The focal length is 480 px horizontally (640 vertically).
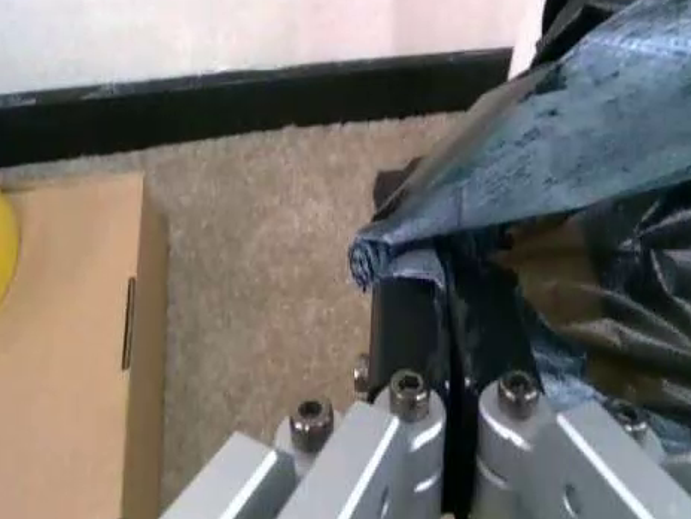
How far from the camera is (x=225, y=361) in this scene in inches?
14.50

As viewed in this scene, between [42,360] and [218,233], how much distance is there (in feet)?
0.489

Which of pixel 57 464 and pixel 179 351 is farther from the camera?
pixel 179 351

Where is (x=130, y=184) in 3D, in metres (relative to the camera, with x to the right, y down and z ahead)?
(-0.151, -0.040, 0.359)

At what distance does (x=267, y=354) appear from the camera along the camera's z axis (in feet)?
1.217

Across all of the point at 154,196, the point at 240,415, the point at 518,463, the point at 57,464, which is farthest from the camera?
the point at 154,196

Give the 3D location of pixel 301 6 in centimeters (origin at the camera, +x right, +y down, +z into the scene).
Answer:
(-3.4, -15.3, 39.6)

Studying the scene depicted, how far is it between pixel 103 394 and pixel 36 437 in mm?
35

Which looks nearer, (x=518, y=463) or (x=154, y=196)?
(x=518, y=463)

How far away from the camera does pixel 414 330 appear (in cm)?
10.7

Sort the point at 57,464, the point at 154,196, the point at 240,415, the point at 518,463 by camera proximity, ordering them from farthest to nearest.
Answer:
the point at 154,196
the point at 240,415
the point at 57,464
the point at 518,463

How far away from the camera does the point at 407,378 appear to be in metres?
0.092

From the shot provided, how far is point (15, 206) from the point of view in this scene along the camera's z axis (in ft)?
1.129

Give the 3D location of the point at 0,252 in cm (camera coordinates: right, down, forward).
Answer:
(-20.7, -0.3, 31.3)

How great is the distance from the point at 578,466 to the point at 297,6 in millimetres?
376

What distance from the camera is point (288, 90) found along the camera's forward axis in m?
0.438

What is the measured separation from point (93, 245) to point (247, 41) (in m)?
0.171

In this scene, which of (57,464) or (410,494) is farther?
(57,464)

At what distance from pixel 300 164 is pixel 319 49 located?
7.7 centimetres

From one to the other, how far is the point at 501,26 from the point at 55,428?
0.413m

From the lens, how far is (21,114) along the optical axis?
0.409 meters

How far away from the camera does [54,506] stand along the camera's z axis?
0.261 m

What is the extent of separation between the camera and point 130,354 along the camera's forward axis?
305mm
